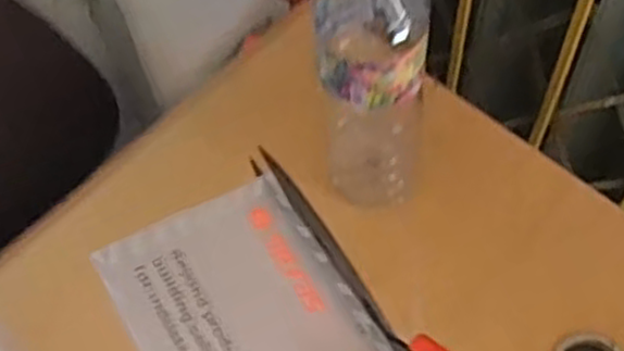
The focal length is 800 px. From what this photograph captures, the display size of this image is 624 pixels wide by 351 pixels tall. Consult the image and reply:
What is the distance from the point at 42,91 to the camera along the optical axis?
36.35 inches

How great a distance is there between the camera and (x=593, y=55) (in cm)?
102.1

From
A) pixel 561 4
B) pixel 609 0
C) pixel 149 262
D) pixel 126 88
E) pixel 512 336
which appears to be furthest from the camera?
pixel 126 88

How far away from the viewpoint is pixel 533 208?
726 millimetres

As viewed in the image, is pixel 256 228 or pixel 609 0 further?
pixel 609 0

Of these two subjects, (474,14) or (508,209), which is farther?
(474,14)

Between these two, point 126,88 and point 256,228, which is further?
point 126,88

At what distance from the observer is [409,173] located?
0.748 m

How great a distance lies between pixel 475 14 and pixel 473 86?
0.381 ft

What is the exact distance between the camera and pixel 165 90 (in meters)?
1.298

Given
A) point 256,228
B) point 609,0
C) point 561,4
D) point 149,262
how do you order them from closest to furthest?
point 149,262, point 256,228, point 609,0, point 561,4

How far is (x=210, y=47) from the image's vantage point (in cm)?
126.5

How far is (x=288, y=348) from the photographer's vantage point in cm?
35.0

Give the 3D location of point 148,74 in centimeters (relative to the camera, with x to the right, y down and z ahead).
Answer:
(-25.6, -15.8, 126.1)

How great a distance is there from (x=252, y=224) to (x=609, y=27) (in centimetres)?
76.0

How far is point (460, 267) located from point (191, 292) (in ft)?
1.406

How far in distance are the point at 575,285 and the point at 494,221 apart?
0.089 m

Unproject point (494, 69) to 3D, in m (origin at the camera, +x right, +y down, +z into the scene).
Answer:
(0.265, -0.155, 1.165)

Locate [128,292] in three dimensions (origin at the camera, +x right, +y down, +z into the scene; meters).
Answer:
(-0.072, 0.046, 0.318)

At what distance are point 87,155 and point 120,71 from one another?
0.353 meters

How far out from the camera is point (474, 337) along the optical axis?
70.7 centimetres

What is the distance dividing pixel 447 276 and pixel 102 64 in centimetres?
73.2

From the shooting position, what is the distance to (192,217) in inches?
13.97
